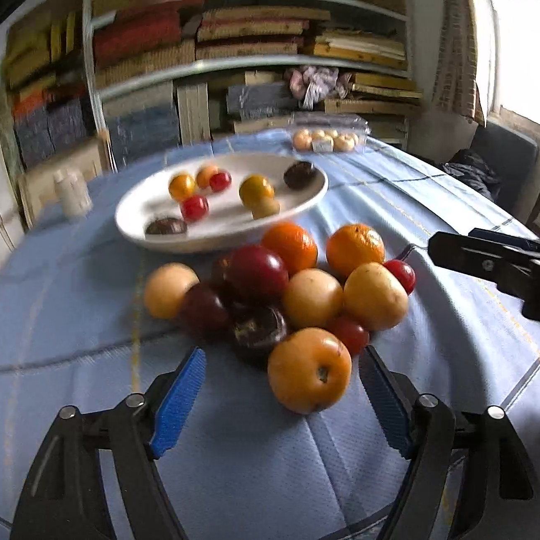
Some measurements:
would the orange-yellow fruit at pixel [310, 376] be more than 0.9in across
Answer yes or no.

yes

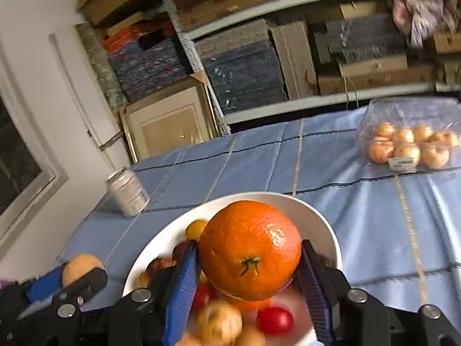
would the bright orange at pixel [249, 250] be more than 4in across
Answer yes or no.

no

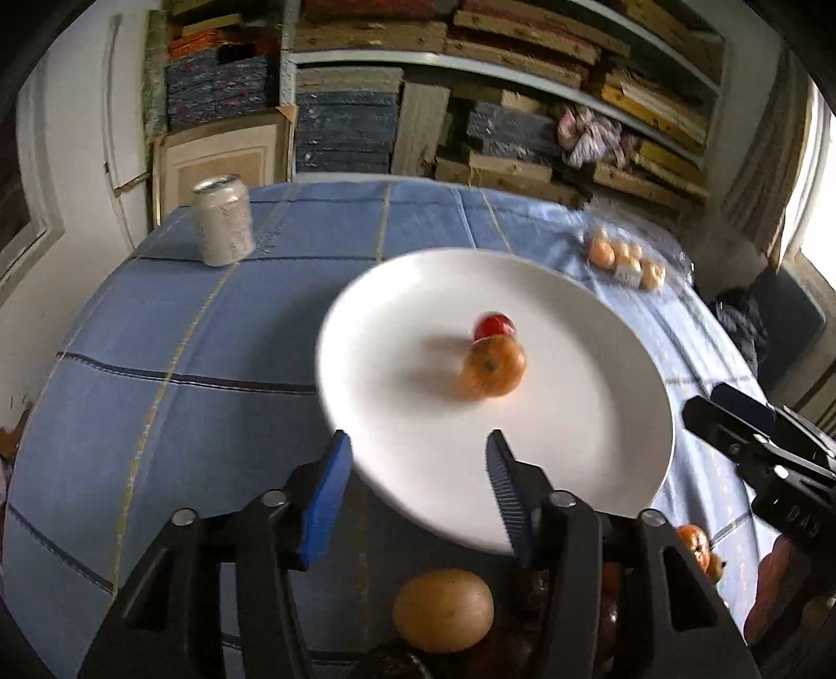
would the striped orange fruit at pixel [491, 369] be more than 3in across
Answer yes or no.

no

